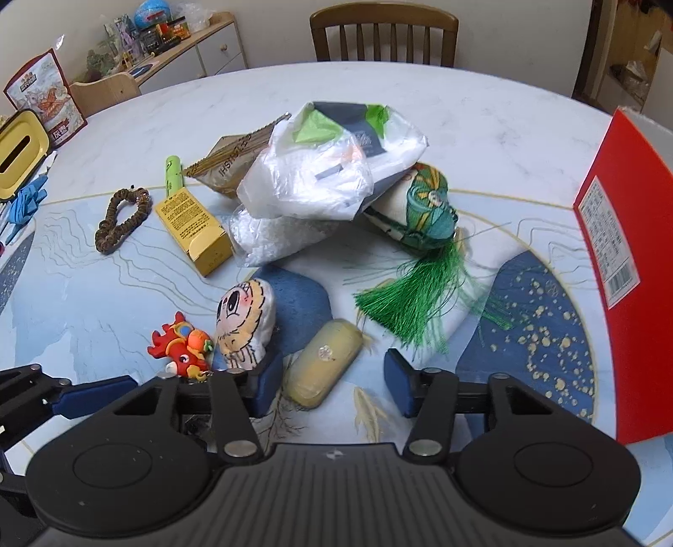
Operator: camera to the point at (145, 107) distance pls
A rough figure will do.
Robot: 44 centimetres from the camera.
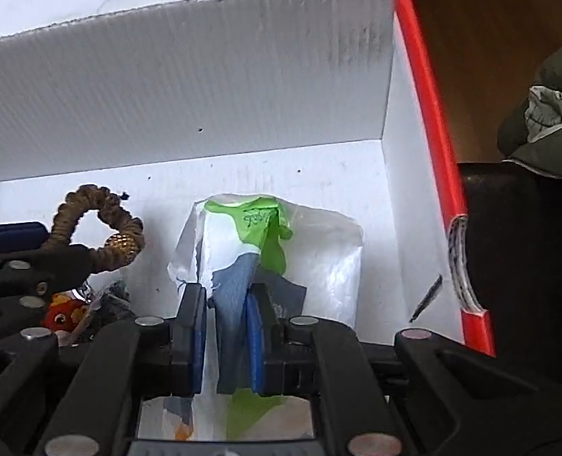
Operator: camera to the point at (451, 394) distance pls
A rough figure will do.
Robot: 7 centimetres from the camera.
